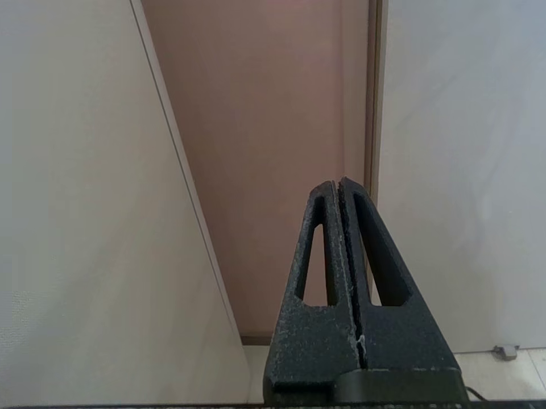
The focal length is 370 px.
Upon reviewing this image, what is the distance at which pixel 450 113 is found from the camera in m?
0.499

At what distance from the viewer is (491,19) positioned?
17.10 inches

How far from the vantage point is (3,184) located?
0.816 feet

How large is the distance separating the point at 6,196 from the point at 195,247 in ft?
0.945

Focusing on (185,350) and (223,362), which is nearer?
(185,350)

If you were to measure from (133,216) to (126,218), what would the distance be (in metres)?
0.013

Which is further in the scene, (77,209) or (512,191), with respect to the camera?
(512,191)

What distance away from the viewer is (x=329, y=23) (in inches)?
20.10

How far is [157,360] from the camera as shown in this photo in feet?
1.356

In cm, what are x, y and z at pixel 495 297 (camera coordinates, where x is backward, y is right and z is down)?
(-69.9, 44.5, 18.8)

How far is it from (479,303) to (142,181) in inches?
26.56

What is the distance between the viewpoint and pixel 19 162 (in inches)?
10.22

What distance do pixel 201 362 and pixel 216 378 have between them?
0.257 feet

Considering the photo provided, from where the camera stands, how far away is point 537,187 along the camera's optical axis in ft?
1.796

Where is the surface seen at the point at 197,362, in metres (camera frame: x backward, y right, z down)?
(-0.511, -0.102, 0.217)

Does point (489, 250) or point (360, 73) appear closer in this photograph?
point (360, 73)

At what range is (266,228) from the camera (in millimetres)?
733

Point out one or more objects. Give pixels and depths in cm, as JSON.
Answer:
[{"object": "door stop", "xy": [505, 352], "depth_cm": 76.8}]
